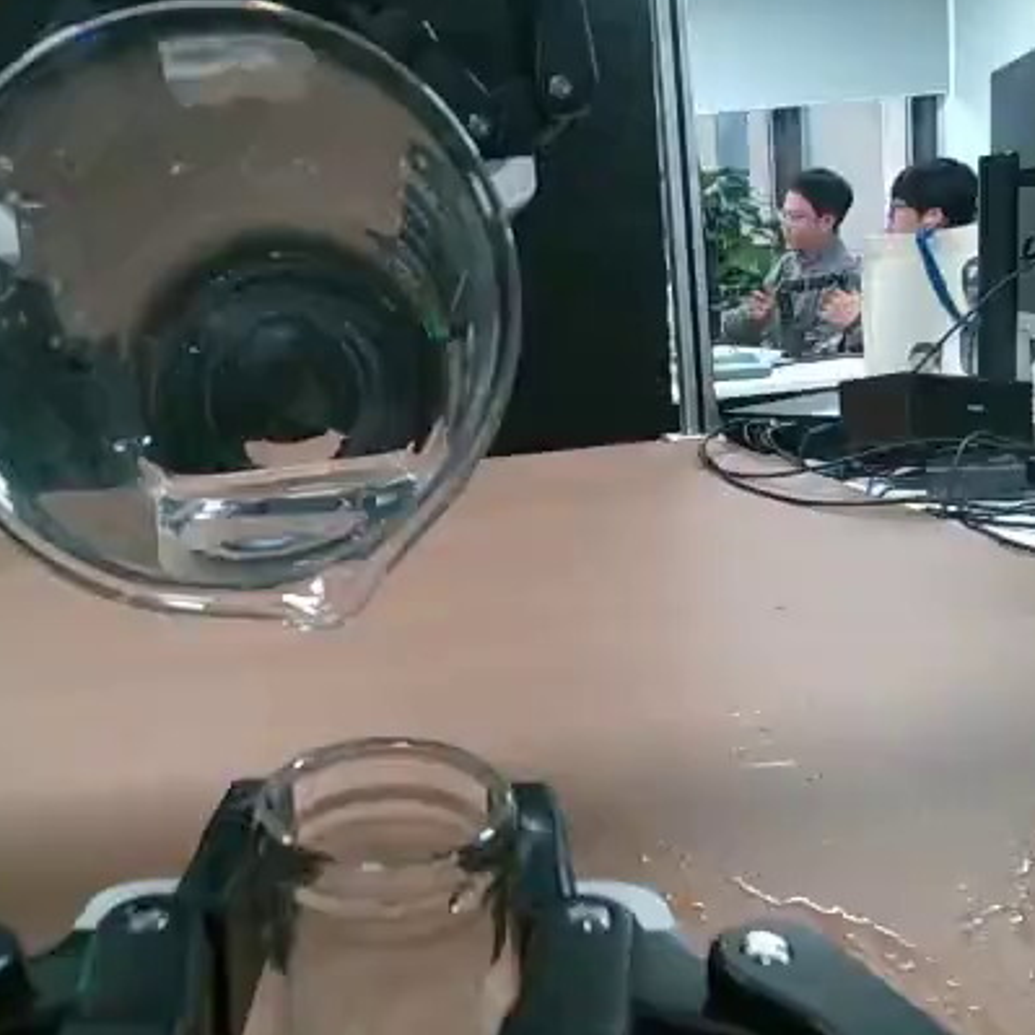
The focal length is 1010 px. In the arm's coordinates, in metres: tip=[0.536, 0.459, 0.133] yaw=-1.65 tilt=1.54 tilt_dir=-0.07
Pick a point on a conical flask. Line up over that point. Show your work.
Conical flask: pixel (392, 820)
Where the gripper would land: (397, 833)
Error right in the image ≈ 0.000 m
Error up in the image ≈ 0.001 m
Image right, in the arm's axes = (cos(yaw), sin(yaw)) = (cos(-1.65), sin(-1.65)) = (-0.079, -0.997)
Image up, in the arm's axes = (-sin(yaw), cos(yaw)) = (0.997, -0.079)
Move = error right * image right + error up * image up = 0.000 * (-0.079, -0.997) + 0.001 * (0.997, -0.079) = (0.001, 0.000) m
New position = tip + move = (0.536, 0.459) + (0.001, 0.000) = (0.537, 0.459) m
Distance to move = sqrt(0.001^2 + 0.000^2) = 0.001 m
Lined up before moving (within 0.02 m)? 0.001 < 0.02, so yes
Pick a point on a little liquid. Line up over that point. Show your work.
Little liquid: pixel (284, 517)
Where the gripper would land: (397, 833)
Error right in the image ≈ -0.022 m
Error up in the image ≈ 0.053 m
Image right, in the arm's axes = (cos(yaw), sin(yaw)) = (cos(-1.65), sin(-1.65)) = (-0.079, -0.997)
Image up, in the arm's axes = (-sin(yaw), cos(yaw)) = (0.997, -0.079)
Move = error right * image right + error up * image up = -0.022 * (-0.079, -0.997) + 0.053 * (0.997, -0.079) = (0.055, 0.018) m
New position = tip + move = (0.536, 0.459) + (0.055, 0.018) = (0.591, 0.477) m
Distance to move = sqrt(0.055^2 + 0.018^2) = 0.058 m
Lined up before moving (within 0.02 m)? 0.058 >= 0.02, so no
